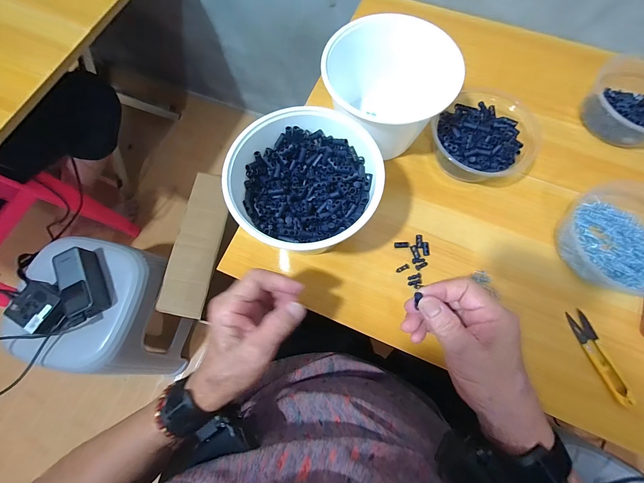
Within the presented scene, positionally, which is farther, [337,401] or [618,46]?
[618,46]

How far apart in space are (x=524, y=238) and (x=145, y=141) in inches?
45.62

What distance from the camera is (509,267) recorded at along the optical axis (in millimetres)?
396

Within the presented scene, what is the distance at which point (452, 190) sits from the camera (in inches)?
16.93

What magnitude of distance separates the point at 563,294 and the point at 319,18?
70.4 cm

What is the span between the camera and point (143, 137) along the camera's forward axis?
1.022m

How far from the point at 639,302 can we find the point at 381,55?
1.512 feet

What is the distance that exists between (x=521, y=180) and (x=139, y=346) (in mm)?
784

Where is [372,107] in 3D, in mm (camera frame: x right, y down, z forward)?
(78, -211, 455)

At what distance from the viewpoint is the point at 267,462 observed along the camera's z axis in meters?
0.256

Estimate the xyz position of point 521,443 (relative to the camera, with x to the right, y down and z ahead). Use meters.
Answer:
(0.161, 0.163, 0.242)

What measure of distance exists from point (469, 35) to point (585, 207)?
364 mm

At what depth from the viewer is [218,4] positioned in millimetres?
719

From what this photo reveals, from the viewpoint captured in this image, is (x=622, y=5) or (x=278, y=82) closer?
(x=622, y=5)

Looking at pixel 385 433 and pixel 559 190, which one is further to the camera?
pixel 559 190

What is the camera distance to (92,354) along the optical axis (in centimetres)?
56.6

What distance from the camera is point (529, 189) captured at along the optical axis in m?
0.424

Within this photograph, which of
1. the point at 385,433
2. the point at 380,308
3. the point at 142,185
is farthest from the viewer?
the point at 142,185

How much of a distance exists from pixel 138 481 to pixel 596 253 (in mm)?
581

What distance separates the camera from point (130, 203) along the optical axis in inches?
39.75

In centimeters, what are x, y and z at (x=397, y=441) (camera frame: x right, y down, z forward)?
(7.4, 19.6, 29.1)

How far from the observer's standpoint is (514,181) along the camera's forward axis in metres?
0.430

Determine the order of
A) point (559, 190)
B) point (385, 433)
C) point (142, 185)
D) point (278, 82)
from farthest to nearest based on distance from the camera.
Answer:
point (142, 185) > point (278, 82) > point (559, 190) > point (385, 433)
